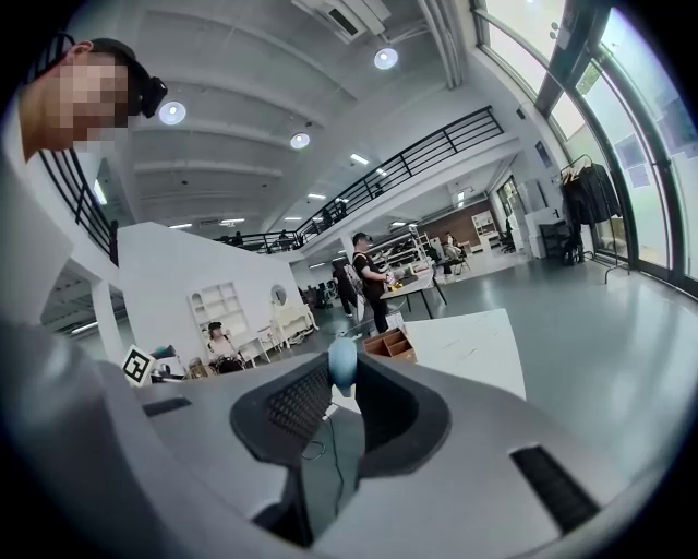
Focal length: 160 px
[request] Estimate the camera's range to the box at pixel 388,344. Round it.
[reply] ~0.7 meters
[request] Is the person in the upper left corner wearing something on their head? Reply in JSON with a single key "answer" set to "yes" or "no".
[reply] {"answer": "yes"}
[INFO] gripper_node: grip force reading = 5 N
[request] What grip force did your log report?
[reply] The log reported a grip force of 5 N.
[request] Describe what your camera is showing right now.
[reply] A wide fisheye view past a gripper's dark jaws shows a large, bright indoor space with people around tables, white furniture, a railed upper level and tall windows on the right.
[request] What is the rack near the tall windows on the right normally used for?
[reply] Hanging clothes
